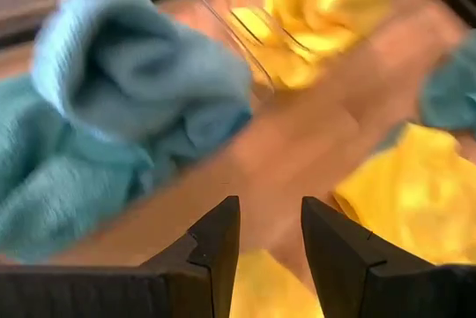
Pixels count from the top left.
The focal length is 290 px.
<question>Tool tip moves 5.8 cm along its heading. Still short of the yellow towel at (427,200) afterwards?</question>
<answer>Yes.</answer>
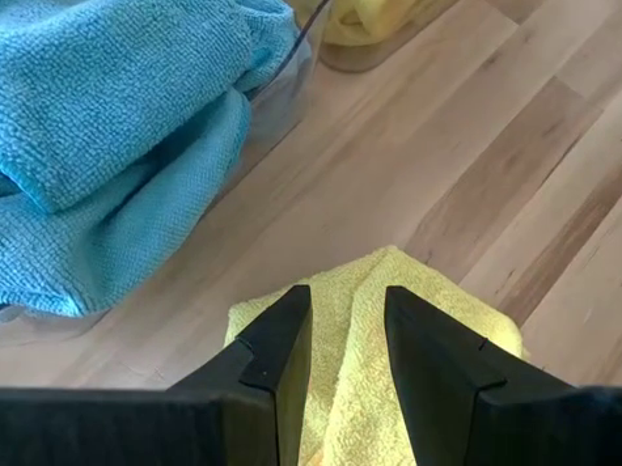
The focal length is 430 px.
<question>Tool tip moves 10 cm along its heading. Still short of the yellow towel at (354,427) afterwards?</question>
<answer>No.</answer>
